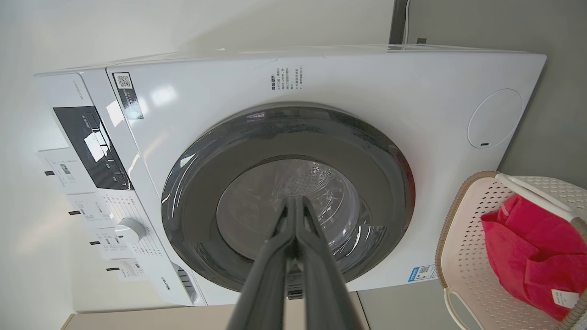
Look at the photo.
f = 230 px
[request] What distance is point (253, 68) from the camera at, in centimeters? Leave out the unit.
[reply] 33.3
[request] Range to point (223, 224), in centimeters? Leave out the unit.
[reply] 47.8
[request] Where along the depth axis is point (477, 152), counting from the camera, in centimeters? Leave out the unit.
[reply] 45.6
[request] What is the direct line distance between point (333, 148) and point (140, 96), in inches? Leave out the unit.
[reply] 12.6
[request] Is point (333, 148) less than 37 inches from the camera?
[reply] Yep.
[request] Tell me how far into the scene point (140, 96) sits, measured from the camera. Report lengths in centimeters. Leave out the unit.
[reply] 34.7
